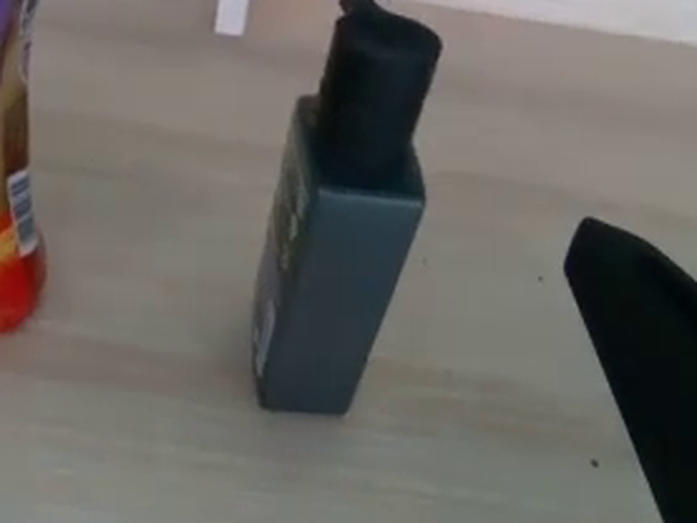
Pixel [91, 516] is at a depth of 10.2 in.
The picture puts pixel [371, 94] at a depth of 9.8 in.
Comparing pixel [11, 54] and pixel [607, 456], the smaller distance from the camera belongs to pixel [11, 54].
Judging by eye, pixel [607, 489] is 12.7 in from the camera.
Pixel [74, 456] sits 10.7 in from the camera.
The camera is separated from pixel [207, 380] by 12.3 in.
